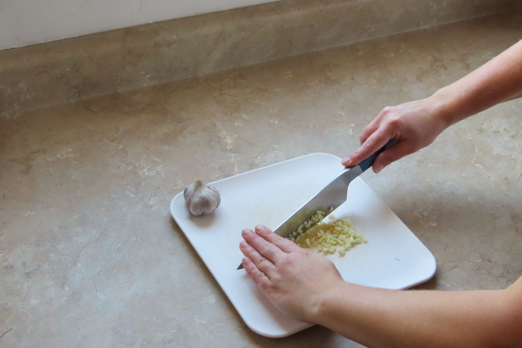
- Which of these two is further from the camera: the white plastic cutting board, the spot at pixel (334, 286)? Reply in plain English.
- That's the white plastic cutting board.
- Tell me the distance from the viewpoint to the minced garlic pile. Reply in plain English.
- Its depth is about 1051 mm.
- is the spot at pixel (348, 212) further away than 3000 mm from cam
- No
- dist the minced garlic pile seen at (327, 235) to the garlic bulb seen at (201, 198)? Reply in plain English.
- Approximately 182 mm.
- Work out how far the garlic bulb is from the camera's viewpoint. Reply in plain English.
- Its depth is about 1041 mm.
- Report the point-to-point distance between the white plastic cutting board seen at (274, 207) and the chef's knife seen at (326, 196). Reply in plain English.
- Roughly 79 mm in a straight line.
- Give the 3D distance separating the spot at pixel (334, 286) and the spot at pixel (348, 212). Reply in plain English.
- They're about 181 mm apart.
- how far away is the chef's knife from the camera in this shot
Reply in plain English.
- Its depth is about 1061 mm.
